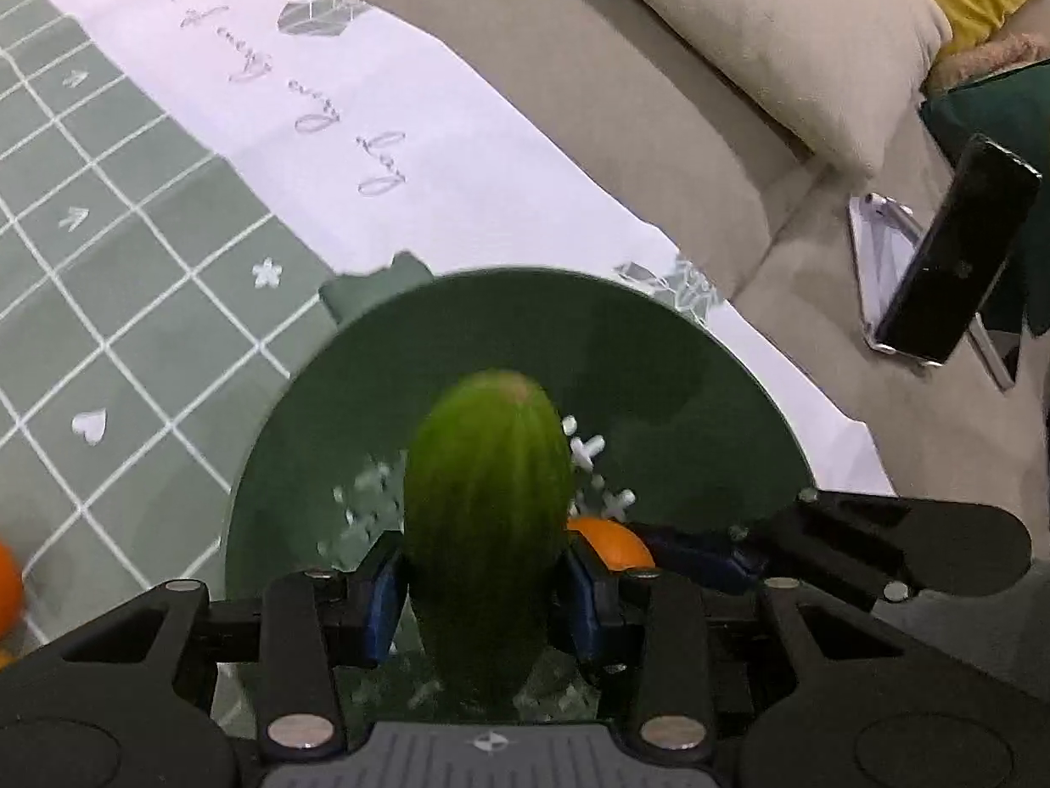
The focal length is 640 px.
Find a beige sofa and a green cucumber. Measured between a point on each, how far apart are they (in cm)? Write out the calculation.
Beige sofa: pixel (656, 42), depth ~ 40.5 cm
Green cucumber: pixel (486, 501), depth ~ 10.8 cm
Offset across the image ~ 30.5 cm
Depth offset = 40.5 - 10.8 = 29.7 cm
Straight-line distance = sqrt(offset across the image**2 + depth offset**2) = sqrt(30.5**2 + 29.7**2) = 42.6 cm
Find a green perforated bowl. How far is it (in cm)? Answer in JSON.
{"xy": [699, 374], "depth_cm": 22.0}
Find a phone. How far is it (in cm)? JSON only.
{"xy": [953, 255], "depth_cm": 31.0}
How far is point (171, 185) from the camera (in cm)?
26.2
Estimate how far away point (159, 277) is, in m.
0.246
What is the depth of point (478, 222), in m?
0.304
